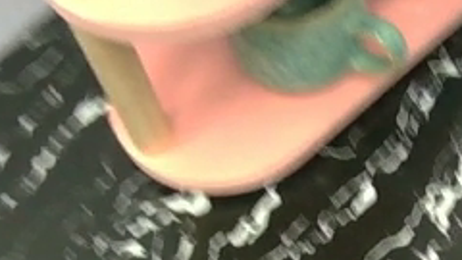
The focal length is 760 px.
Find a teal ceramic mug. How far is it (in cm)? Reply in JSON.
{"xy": [322, 35], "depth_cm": 52.0}
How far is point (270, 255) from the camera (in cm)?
55.6
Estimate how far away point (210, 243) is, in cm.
56.3
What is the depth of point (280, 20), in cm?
51.1
